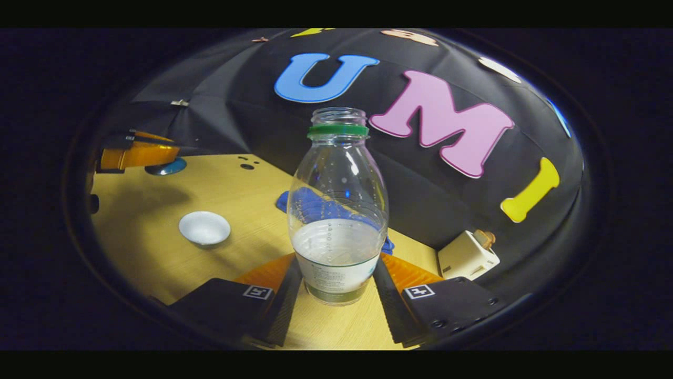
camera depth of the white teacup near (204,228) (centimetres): 25.2
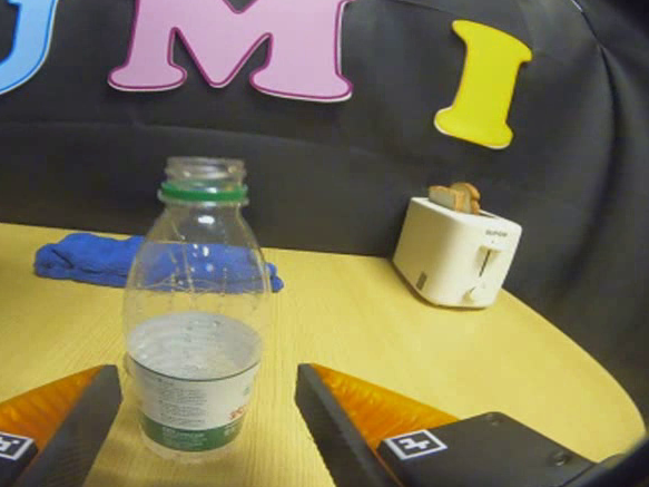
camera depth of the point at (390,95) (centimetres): 64.9
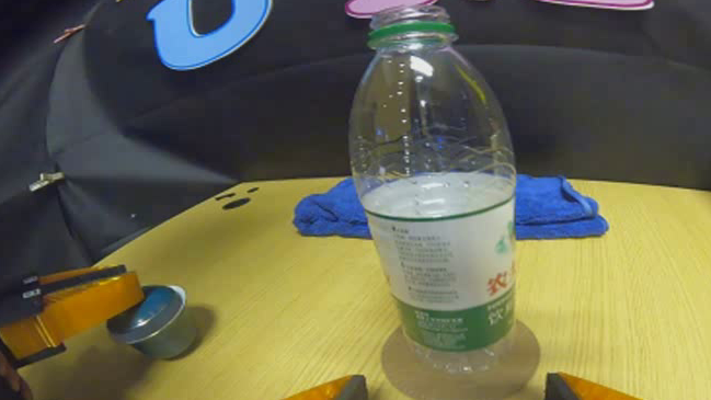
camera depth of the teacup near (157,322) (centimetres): 23.1
